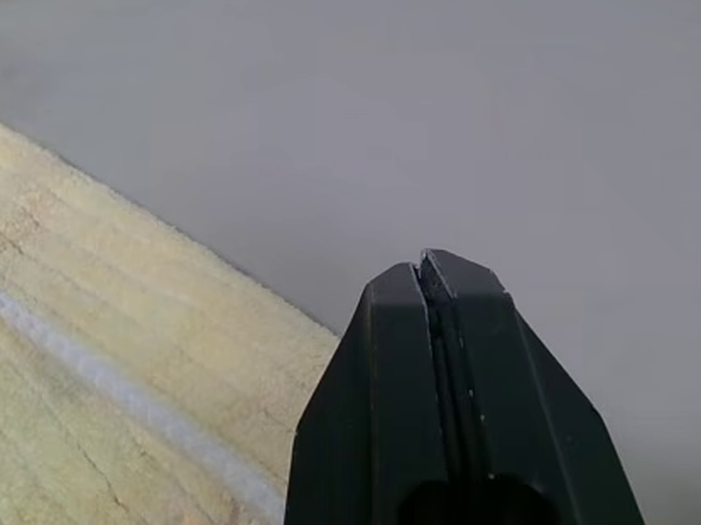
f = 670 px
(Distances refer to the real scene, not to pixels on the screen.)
### Checking: how far is the spot at pixel 41,210 from the spot at pixel 36,522?
approx. 13.0 centimetres

### Give me the range from the camera to the spot at pixel 117,171.
approx. 27.7 centimetres

### Which object has the greater depth, the spot at pixel 41,210 or the spot at pixel 178,498?
the spot at pixel 41,210

